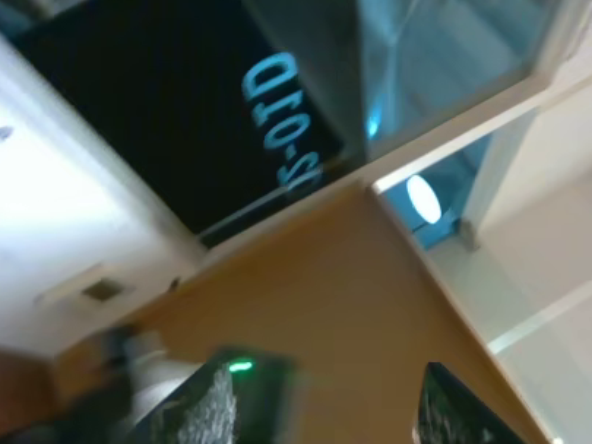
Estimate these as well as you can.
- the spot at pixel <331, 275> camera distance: 1022 mm.
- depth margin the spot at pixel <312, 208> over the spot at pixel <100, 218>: 336 mm.
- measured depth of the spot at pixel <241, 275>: 1065 mm.
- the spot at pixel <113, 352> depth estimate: 278 mm.
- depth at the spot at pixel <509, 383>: 846 mm.
